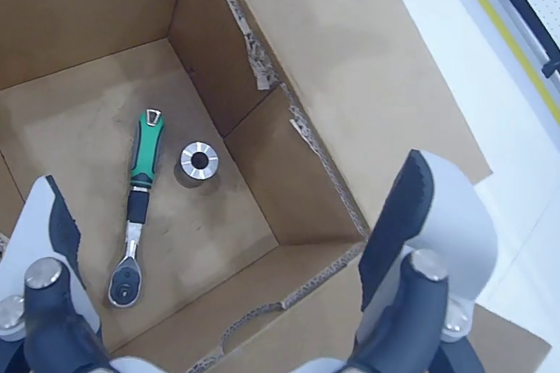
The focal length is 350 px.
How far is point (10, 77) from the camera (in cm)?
34.6
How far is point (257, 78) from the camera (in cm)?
30.1
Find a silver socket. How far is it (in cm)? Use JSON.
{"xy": [199, 162], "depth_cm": 36.2}
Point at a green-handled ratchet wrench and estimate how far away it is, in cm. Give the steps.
Pixel: (137, 208)
Opposite edges: (121, 308), (157, 110)
Span in the image = √((157 − 121)² + (308 − 110)²) = 201 px
True span ≈ 19.4 cm
Depth = focal length × true span ÷ span in the image = 350 × 19.4 ÷ 201 = 33.8 cm
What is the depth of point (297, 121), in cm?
28.0
